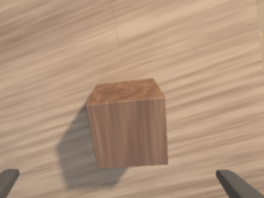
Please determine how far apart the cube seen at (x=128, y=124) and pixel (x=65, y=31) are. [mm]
Around 86 mm
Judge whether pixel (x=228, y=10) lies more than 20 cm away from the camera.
No
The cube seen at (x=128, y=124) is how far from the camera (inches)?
Around 4.3 in
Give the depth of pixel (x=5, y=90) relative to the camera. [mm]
Around 145 mm
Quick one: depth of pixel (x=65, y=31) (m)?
Around 0.132 m
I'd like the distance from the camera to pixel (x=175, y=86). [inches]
Around 5.9 in
